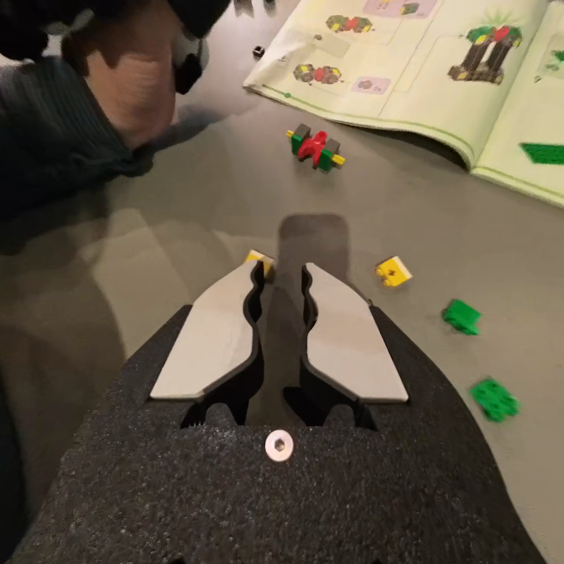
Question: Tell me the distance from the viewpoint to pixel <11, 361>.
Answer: ~16.2 centimetres

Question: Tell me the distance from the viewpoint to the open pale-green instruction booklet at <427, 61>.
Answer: ~17.9 centimetres

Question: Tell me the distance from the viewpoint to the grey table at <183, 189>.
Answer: ~18.3 centimetres

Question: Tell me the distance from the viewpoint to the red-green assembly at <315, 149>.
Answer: ~16.4 centimetres

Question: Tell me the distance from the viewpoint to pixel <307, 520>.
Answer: ~4.0 centimetres

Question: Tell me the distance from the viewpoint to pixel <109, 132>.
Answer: ~15.5 centimetres

